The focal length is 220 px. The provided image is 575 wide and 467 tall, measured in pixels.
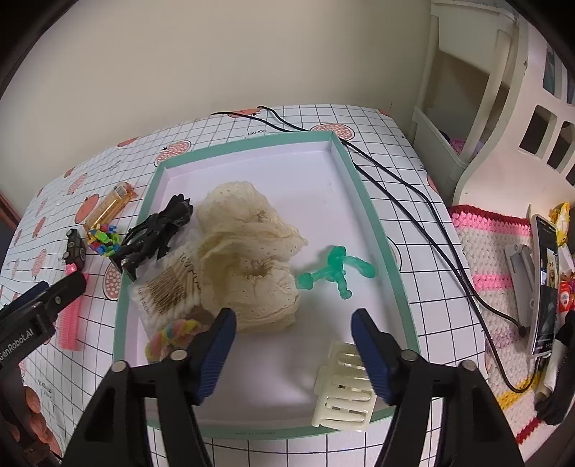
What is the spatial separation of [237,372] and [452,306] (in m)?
0.194

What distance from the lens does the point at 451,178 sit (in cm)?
27.4

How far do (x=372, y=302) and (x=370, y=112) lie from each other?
1.158ft

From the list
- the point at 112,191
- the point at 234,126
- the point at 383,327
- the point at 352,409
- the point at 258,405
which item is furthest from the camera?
the point at 234,126

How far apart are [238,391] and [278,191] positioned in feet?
0.637

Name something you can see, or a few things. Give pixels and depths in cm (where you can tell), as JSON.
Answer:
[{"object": "cream lace cloth", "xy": [248, 252]}, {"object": "cream hair clip", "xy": [343, 392], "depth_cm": 9.7}, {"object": "pastel hair tie", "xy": [173, 334]}]

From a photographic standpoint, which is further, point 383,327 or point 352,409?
point 383,327

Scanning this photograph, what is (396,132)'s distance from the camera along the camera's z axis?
0.978 ft

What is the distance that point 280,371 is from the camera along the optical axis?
14.5 cm

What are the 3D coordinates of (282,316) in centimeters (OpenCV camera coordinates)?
(-0.6, 4.3, 14.5)

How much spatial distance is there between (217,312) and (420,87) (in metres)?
0.529

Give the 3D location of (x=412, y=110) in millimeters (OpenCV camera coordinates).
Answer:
(271, -320, 364)

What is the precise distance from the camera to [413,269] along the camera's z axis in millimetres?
181

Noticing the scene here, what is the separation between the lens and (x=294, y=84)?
347 millimetres

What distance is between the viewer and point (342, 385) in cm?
10.0

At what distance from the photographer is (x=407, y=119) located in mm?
385

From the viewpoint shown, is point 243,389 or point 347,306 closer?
point 243,389

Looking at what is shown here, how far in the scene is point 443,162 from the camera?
0.292 m
